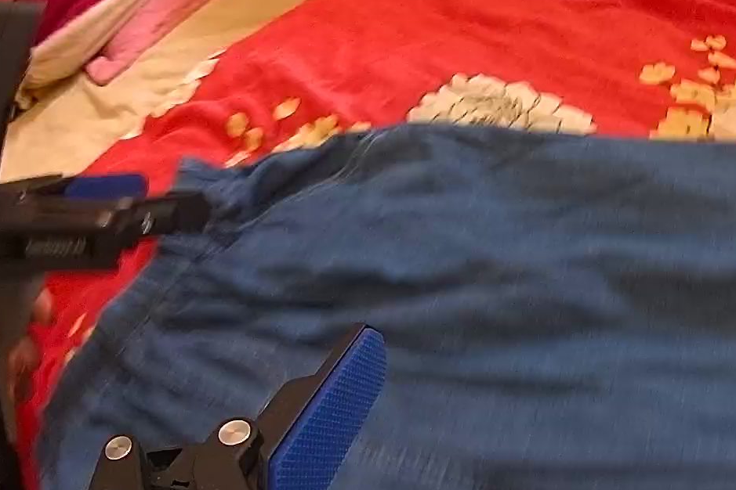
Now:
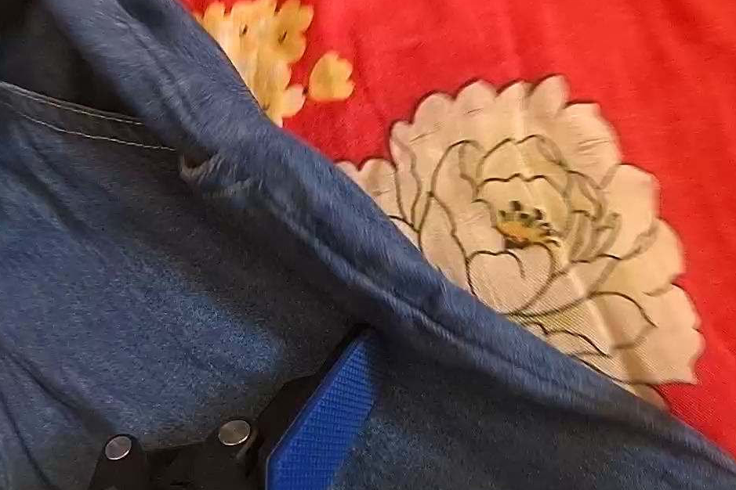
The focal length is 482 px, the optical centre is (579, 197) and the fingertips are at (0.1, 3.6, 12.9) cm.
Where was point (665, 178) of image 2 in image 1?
[530, 79]
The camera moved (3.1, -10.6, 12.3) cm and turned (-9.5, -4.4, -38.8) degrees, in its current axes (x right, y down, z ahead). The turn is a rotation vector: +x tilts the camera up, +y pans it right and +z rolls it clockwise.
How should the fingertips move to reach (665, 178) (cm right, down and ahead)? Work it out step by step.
In image 1: (530, 79)
Lens distortion: small
Corrected for the turn = (530, 79) rotated by (9.5, 4.4, 38.8) degrees = (680, 3)
Parallax in y = 3 - 178 = -175 px
Pixels from centre = 3 - 197 = -194 px
Depth = (focal length * move down - pixels from centre * move ahead) / parallax = (482 * (-10.6) - (-194) * 12.3) / (-175) = (-5109.2 - (-2386.2)) / (-175) = -2723 / (-175) = 15.6 cm
Right of the camera = (x - centre x) * depth / focal length = (665 - 579) * 15.6 / 482 = 2.8 cm
Down from the camera = (y - centre y) * depth / focal length = (178 - 197) * 15.6 / 482 = -0.6 cm
Offset = (right, down, depth) - fingertips = (2.8, -0.6, 15.6) - (0.1, 3.6, 12.9) = (2.7, -4.2, 2.7) cm
Would the fingertips close on that exact spot? no
